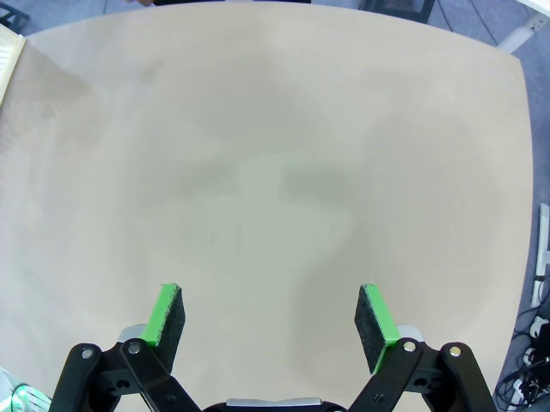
- Checking: how far is pixel <444, 236> from the tan table at <275, 154> in centimetres? Roughly is fine. Digits only.
= 21
- Checking: how far is pixel <253, 67> from pixel <177, 257> in centimetres? Roughly is fine. Digits only.
= 23
- Checking: how far is pixel <468, 80> from pixel <287, 244> in centimetres? Roughly is fine. Digits only.
= 30
- Checking: how far is pixel <238, 118> from pixel <532, 177> in centimetres? Roughly is fine. Digits only.
= 38
- What depth does the camera see pixel <287, 244> at in centimetres? Roughly is fine. Digits only.
= 32
- I want to know how far the tan table at <275, 154> is from the camera. Measure in centimetres. Roughly is fine. Digits only.
= 32
- From where this photo was taken, how far away is pixel <253, 67> in centimetres? Roughly is fine. Digits only.
= 33
